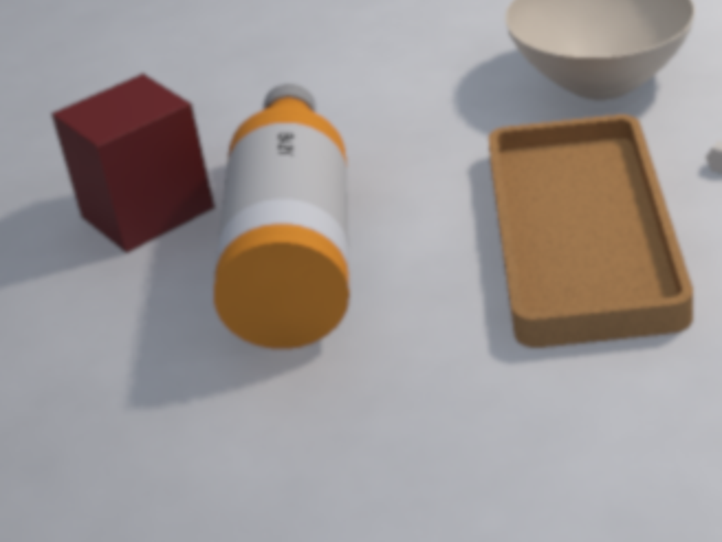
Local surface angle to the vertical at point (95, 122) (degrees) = 90 deg
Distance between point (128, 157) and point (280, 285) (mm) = 132 mm
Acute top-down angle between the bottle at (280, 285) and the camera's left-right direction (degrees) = 89 deg
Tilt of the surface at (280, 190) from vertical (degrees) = 84 deg
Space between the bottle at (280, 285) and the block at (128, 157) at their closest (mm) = 15 mm
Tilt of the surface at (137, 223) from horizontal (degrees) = 90 deg
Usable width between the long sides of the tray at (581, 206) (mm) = 76 mm
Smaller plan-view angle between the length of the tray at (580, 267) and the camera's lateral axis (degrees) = 90 deg
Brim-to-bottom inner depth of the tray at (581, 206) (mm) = 13 mm
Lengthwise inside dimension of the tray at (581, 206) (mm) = 163 mm
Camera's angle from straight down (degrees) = 53 deg
